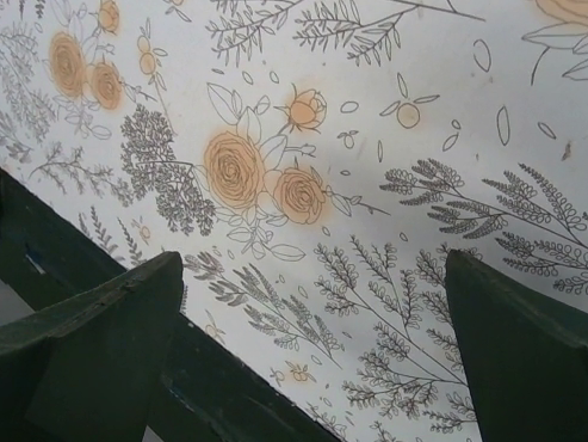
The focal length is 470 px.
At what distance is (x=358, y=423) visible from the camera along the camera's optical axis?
0.767 ft

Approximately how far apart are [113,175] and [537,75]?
0.809 ft

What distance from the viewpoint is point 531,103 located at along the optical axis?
147 mm

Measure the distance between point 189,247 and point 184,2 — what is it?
0.428 ft

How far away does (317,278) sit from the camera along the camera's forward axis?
0.730 feet

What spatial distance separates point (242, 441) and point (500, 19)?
27.1 centimetres

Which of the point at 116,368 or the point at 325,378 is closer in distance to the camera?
the point at 116,368

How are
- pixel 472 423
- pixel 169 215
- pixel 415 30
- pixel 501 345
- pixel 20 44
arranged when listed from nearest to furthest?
pixel 501 345, pixel 415 30, pixel 472 423, pixel 169 215, pixel 20 44

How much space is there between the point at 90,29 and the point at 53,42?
43mm

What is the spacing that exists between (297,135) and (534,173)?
3.86 inches

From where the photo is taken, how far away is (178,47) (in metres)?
0.23

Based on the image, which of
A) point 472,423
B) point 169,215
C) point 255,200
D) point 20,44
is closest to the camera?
point 472,423

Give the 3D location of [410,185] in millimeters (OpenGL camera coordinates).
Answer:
(46, 14, -181)

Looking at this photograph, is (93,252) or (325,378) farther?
(93,252)

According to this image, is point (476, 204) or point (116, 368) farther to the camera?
point (476, 204)

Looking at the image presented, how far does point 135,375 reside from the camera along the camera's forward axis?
0.11 meters

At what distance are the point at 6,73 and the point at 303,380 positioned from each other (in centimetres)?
30.3

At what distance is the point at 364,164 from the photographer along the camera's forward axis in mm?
190

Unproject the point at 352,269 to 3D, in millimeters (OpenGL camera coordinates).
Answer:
(26, -21, -209)

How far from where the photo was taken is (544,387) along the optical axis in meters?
0.08

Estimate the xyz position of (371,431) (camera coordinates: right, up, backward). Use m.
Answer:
(0.038, -0.102, -0.230)

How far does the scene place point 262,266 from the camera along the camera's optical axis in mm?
242

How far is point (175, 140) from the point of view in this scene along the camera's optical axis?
0.835 ft
